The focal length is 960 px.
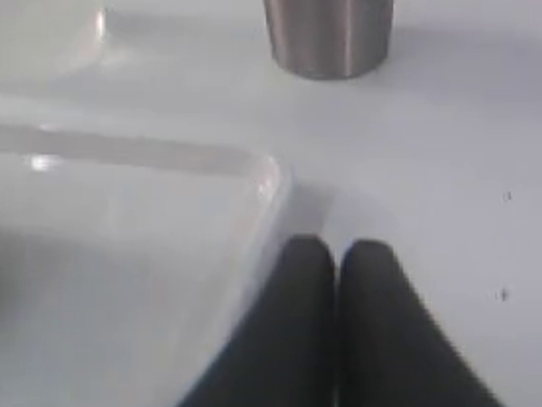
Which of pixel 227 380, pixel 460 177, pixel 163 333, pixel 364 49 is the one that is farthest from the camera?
pixel 364 49

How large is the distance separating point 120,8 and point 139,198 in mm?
186

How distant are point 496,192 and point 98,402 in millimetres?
181

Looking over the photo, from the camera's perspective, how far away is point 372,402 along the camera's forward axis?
85 mm

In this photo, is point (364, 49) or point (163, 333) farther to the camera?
point (364, 49)

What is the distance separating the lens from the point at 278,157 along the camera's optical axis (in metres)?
0.415

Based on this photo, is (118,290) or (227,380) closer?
(227,380)

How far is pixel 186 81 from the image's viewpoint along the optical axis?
19.34 inches

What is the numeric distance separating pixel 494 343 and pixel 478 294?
0.024 m

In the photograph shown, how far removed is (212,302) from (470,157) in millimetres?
138

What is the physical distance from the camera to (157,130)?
457 millimetres

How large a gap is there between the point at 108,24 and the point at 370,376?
1.587 ft

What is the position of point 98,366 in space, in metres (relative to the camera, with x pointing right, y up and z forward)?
(-0.058, -0.055, 0.345)

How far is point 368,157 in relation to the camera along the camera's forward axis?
43.1 cm

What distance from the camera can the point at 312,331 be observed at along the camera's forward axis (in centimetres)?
9.6

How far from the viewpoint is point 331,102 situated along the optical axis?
1.531 feet

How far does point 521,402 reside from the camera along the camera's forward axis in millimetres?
321

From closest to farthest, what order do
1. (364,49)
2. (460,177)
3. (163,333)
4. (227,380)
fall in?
1. (227,380)
2. (163,333)
3. (460,177)
4. (364,49)

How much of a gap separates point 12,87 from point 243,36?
124mm

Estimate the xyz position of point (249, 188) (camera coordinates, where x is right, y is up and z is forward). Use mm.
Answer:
(-9, 6, 416)

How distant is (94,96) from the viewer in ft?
1.591

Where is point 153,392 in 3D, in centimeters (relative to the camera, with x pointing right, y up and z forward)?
(-3.9, -6.2, 33.5)

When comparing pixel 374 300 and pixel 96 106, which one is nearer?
pixel 374 300
